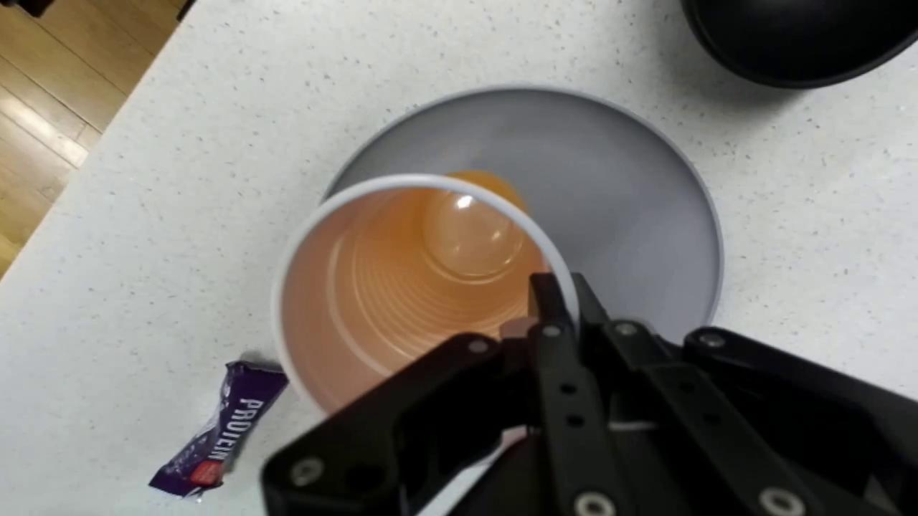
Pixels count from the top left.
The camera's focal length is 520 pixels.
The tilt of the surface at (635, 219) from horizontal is 1°.
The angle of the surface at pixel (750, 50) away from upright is 38°.
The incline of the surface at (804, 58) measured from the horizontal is 60°.
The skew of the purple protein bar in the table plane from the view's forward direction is 33°.
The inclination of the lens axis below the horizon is 63°.
